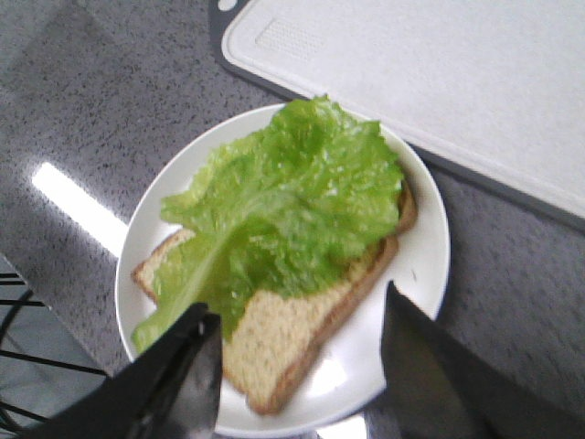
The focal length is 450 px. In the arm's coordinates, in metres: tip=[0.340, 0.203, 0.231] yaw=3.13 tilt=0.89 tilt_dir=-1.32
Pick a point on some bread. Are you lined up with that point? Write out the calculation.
Bread: pixel (279, 336)
Going straight down, the gripper lands at: (370, 379)
Offset right in the image ≈ -0.040 m
Offset up in the image ≈ 0.021 m
Image right, in the arm's axes = (cos(yaw), sin(yaw)) = (cos(3.13), sin(3.13)) = (-1.000, 0.012)
Image up, in the arm's axes = (-sin(yaw), cos(yaw)) = (-0.012, -1.000)
Move = offset right * image right + offset up * image up = -0.040 * (-1.000, 0.012) + 0.021 * (-0.012, -1.000) = (0.040, -0.021) m
Target = tip + move = (0.340, 0.203) + (0.040, -0.021) = (0.380, 0.182) m
Distance to move = sqrt(0.040^2 + (-0.021)^2) = 0.045 m
Lined up (within 0.02 m)? 0.045 >= 0.02, so no
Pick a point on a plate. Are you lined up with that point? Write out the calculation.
Plate: pixel (345, 377)
Going straight down, the gripper lands at: (370, 379)
Offset right in the image ≈ -0.013 m
Offset up in the image ≈ 0.003 m
Image right, in the arm's axes = (cos(yaw), sin(yaw)) = (cos(3.13), sin(3.13)) = (-1.000, 0.012)
Image up, in the arm's axes = (-sin(yaw), cos(yaw)) = (-0.012, -1.000)
Move = offset right * image right + offset up * image up = -0.013 * (-1.000, 0.012) + 0.003 * (-0.012, -1.000) = (0.013, -0.003) m
Target = tip + move = (0.340, 0.203) + (0.013, -0.003) = (0.353, 0.200) m
Distance to move = sqrt(0.013^2 + (-0.003)^2) = 0.013 m
Lined up (within 0.02 m)? 0.013 < 0.02, so yes
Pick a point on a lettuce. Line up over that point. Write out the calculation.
Lettuce: pixel (289, 201)
Going straight down, the gripper lands at: (370, 379)
Offset right in the image ≈ -0.024 m
Offset up in the image ≈ 0.077 m
Image right, in the arm's axes = (cos(yaw), sin(yaw)) = (cos(3.13), sin(3.13)) = (-1.000, 0.012)
Image up, in the arm's axes = (-sin(yaw), cos(yaw)) = (-0.012, -1.000)
Move = offset right * image right + offset up * image up = -0.024 * (-1.000, 0.012) + 0.077 * (-0.012, -1.000) = (0.023, -0.077) m
Target = tip + move = (0.340, 0.203) + (0.023, -0.077) = (0.363, 0.126) m
Distance to move = sqrt(0.023^2 + (-0.077)^2) = 0.080 m
Lined up before moving (within 0.02 m)? 0.080 >= 0.02, so no
